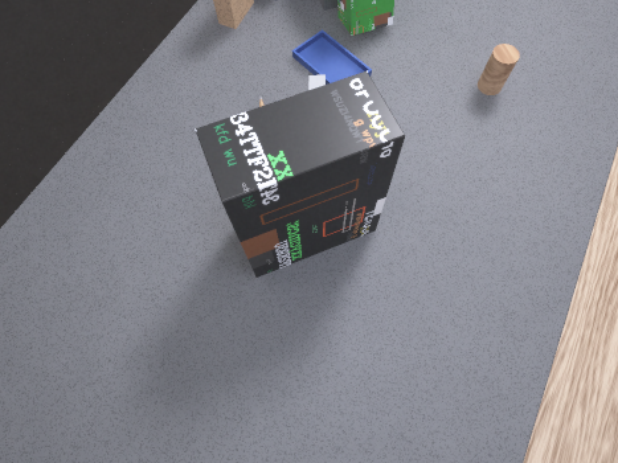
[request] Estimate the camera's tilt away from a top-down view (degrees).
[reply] 22 deg
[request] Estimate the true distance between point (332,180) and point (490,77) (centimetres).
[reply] 30.0 centimeters
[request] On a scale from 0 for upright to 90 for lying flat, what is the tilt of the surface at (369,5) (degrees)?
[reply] 12 deg
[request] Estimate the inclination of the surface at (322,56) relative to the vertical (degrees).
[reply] 90 deg
